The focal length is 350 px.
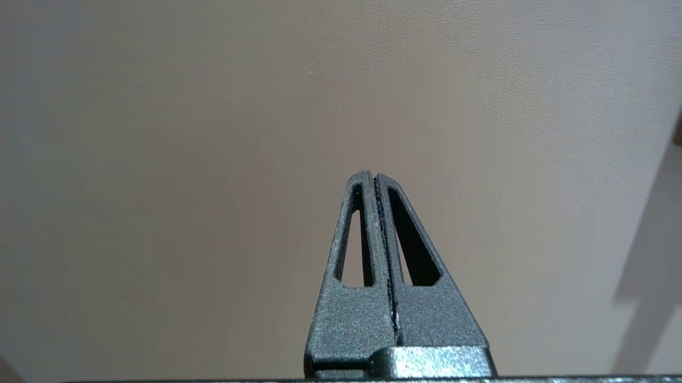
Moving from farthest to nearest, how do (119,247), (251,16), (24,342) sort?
(24,342)
(119,247)
(251,16)

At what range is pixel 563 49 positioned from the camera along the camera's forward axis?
24.0 cm

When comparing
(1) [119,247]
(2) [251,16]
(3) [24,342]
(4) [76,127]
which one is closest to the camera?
(2) [251,16]

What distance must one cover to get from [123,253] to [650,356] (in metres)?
0.60

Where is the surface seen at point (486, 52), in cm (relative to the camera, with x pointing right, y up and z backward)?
(10.6, 10.3, -24.9)

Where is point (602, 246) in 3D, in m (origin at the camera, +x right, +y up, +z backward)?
(0.238, -0.045, -0.312)

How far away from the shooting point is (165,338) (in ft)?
1.58

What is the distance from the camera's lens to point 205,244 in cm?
38.4

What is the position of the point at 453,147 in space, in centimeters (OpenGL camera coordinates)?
(9.4, 4.0, -28.7)

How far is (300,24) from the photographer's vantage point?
26.0 cm

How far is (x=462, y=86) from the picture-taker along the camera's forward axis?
26.3 centimetres

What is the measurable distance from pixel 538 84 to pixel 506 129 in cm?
3.8

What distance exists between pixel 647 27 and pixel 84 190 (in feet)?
1.65

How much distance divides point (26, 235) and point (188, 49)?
0.33 meters

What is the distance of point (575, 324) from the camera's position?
36.3 cm

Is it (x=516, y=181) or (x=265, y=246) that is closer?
(x=516, y=181)

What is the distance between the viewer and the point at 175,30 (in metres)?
0.28

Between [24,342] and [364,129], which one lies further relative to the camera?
[24,342]

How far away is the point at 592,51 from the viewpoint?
0.782ft

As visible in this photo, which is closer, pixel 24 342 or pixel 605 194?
pixel 605 194

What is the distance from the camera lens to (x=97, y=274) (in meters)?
0.43

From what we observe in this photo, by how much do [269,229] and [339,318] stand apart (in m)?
0.30

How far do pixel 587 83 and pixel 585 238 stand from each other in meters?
0.14
